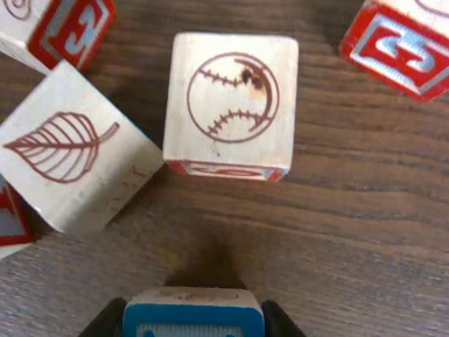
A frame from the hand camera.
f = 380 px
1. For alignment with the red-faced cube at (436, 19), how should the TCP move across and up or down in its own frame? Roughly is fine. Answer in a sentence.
The alignment correction needed for the red-faced cube at (436, 19) in the tool frame is 2in right and 3in up.
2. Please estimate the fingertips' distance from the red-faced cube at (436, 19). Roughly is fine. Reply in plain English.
Straight-line range from the fingertips to the red-faced cube at (436, 19): 4in.
